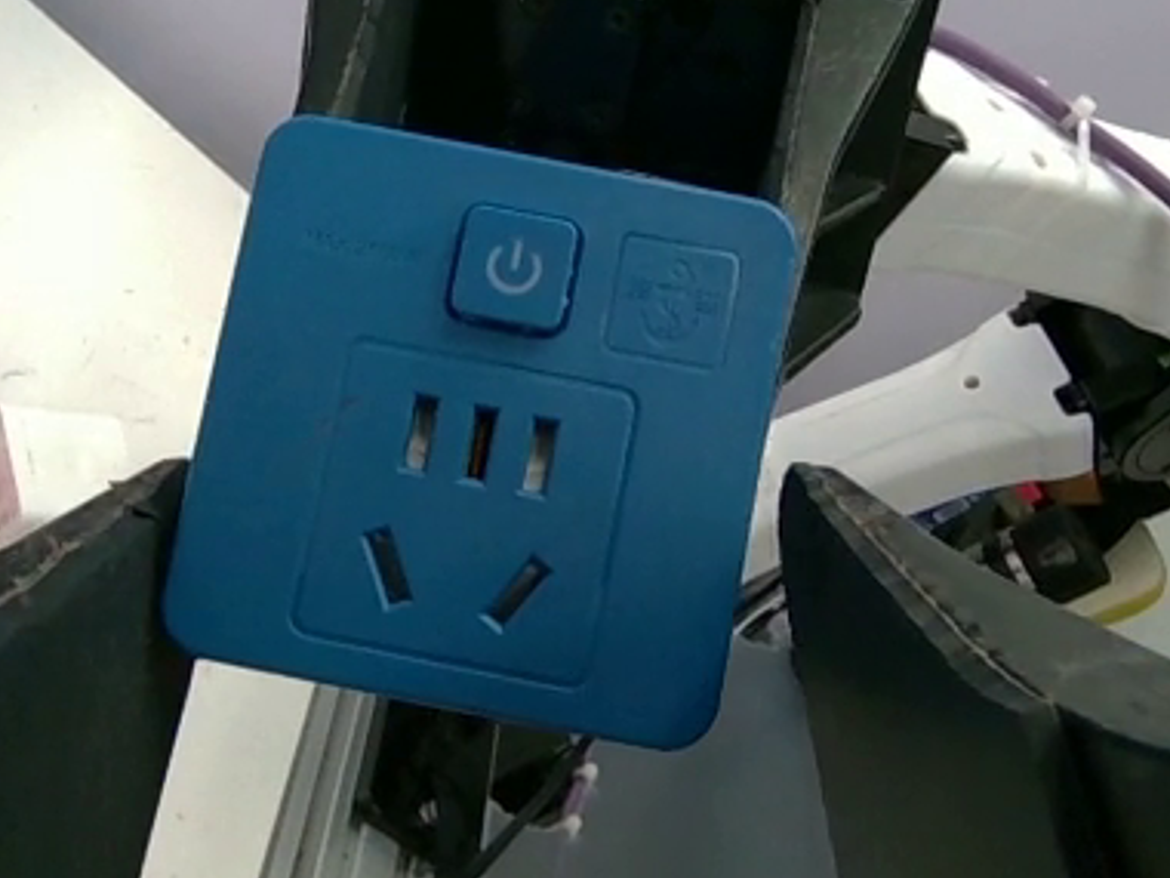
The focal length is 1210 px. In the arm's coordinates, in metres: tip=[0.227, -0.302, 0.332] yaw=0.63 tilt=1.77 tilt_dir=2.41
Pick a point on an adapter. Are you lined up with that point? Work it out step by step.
Adapter: at (484, 435)
Where the gripper would land if lowered vertically: (493, 486)
Offset right in the picture ≈ -0.014 m
Offset up in the picture ≈ -0.014 m, ignoring height (the point only appears above the landing spot because of the viewpoint)
Picture right, in the arm's axes = (cos(yaw), sin(yaw)) = (cos(0.63), sin(0.63)) = (0.808, 0.589)
Picture up, in the arm's axes = (-sin(yaw), cos(yaw)) = (-0.589, 0.808)
Move = offset right · picture right + offset up · picture up = -0.014 · (0.808, 0.589) + (-0.014) · (-0.589, 0.808) = (-0.003, -0.020) m
Goal = tip + move = (0.227, -0.302) + (-0.003, -0.020) = (0.224, -0.322) m
Length of the move = √((-0.003)² + (-0.020)²) = 0.02022 m
Lined up (within 0.02 m)? 0.02022 ≥ 0.02, so no
